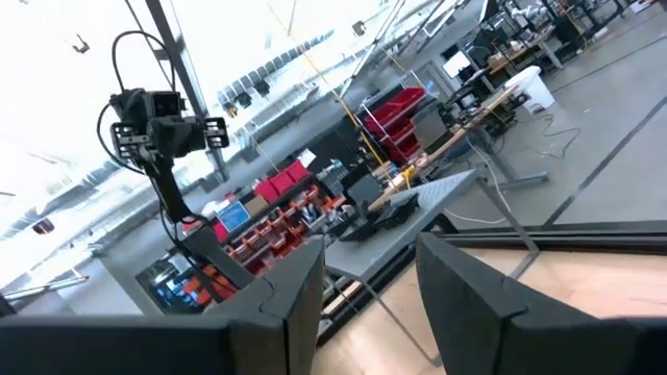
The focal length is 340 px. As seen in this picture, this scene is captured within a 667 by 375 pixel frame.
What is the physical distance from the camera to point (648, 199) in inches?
64.00

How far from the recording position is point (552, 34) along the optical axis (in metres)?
4.516

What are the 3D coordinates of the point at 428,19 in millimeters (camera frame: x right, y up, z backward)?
(1201, 2172, -4281)

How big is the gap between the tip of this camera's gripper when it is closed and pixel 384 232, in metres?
0.411

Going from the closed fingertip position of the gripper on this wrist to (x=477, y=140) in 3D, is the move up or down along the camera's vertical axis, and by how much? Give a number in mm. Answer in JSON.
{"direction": "up", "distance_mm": 427}

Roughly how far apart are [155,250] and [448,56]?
14.469 feet

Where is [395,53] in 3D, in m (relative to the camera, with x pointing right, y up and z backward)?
(0.769, 1.718, -4.258)

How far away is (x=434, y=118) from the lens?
2610 millimetres

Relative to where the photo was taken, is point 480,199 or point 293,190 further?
point 480,199

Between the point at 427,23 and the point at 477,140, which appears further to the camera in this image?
the point at 427,23

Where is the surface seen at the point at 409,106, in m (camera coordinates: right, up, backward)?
(0.849, 0.943, -3.853)

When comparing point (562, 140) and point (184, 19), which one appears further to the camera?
point (562, 140)

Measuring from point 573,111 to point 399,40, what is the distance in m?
2.127

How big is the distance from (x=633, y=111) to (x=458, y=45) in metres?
2.330

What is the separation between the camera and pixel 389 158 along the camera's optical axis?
393.8 cm

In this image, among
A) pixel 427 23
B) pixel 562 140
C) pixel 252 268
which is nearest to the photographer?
pixel 252 268

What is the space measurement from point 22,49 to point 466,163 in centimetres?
382.6

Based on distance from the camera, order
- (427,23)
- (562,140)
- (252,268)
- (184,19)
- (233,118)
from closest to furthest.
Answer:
(252,268) → (184,19) → (562,140) → (233,118) → (427,23)

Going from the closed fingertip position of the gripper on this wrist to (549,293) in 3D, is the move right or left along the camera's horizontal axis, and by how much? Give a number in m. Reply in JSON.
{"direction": "right", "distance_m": 0.246}

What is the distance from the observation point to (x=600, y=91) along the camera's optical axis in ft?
11.143

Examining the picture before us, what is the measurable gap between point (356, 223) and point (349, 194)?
1.677 meters

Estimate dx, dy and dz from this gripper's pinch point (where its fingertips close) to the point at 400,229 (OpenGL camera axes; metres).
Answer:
(0.081, -0.038, -0.359)

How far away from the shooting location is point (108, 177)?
11.512ft

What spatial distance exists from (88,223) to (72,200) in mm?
287

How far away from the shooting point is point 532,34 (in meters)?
4.450

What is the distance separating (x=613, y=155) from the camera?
2200mm

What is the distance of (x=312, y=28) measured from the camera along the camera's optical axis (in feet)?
12.224
